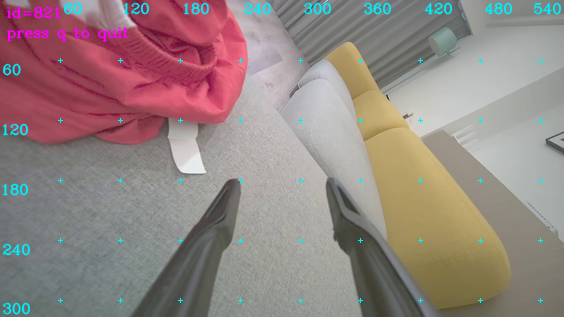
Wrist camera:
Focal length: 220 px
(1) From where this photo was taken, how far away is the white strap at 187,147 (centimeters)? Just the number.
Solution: 17.8
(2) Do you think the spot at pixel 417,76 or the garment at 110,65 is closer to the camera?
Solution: garment at 110,65
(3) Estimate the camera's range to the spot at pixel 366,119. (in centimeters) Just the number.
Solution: 191.1
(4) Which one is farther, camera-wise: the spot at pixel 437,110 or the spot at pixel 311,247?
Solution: spot at pixel 437,110
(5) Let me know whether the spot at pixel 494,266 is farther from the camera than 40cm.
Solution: yes
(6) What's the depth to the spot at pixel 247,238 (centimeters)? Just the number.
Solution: 18.8
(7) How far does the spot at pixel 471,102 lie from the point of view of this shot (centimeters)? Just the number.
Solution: 170.0
